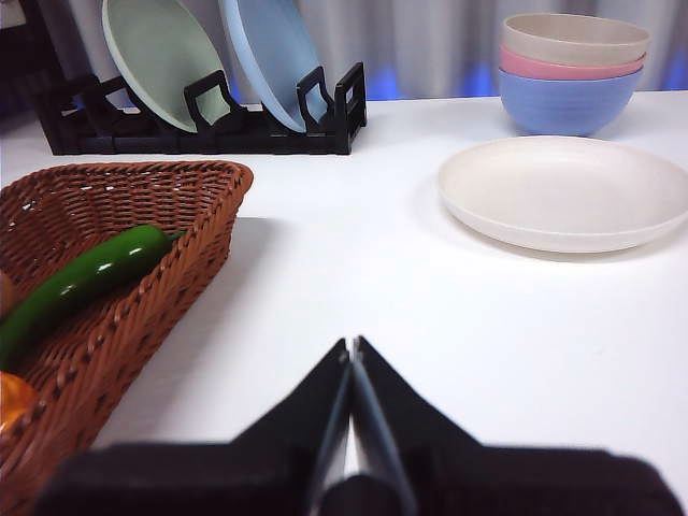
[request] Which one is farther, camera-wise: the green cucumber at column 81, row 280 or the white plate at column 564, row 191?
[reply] The white plate
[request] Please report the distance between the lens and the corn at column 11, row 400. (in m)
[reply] 0.225 m
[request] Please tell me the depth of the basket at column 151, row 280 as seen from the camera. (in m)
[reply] 0.260 m
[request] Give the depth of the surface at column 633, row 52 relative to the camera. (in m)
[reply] 0.473 m
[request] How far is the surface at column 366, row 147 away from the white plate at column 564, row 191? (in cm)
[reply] 24.5 cm
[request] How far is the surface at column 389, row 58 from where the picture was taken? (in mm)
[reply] 740 mm
